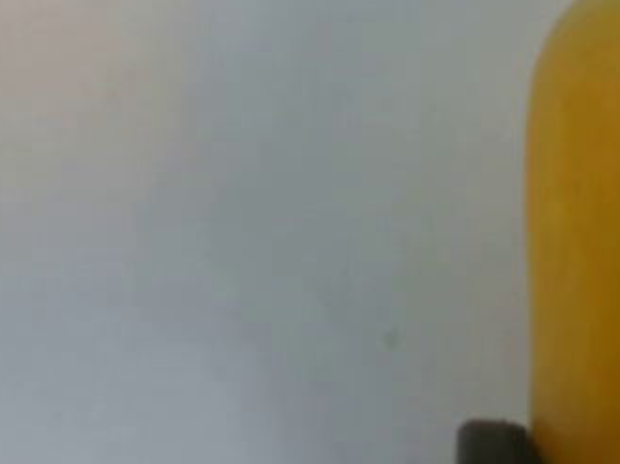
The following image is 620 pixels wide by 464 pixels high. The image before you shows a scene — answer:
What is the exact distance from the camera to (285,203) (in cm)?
15.1

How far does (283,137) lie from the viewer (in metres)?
0.151

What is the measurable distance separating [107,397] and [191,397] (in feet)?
0.037

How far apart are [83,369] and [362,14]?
0.197 ft

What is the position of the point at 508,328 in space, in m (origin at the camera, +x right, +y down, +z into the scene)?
(0.026, 0.013, 0.147)

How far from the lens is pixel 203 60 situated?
0.501 feet

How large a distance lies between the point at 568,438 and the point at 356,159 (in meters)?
0.060

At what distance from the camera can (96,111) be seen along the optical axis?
0.507ft

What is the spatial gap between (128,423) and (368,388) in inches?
1.28

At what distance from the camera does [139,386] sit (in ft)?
0.506

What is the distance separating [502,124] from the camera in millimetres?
147

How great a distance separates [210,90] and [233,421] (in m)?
0.044

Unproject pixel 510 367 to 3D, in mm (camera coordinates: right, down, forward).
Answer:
(26, 18, 147)

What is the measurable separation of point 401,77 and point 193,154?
2.9cm

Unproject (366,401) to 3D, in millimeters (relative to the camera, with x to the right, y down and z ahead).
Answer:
(7, 23, 150)

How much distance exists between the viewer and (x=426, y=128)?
14.8 centimetres

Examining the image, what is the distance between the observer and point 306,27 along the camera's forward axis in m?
0.151

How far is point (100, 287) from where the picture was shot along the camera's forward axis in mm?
155
